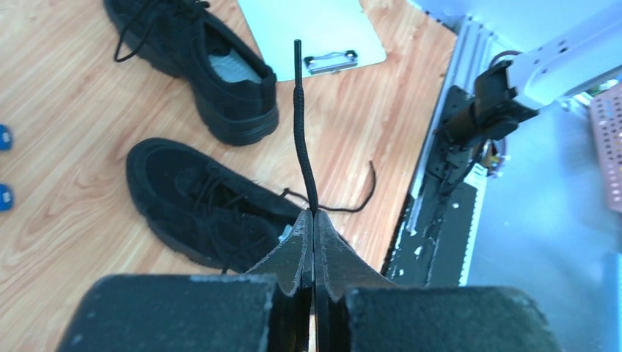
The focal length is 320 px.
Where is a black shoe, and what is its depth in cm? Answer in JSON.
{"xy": [216, 216], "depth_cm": 30.7}
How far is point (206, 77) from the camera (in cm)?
34.0
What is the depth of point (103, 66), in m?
0.390
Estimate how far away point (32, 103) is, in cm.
35.2
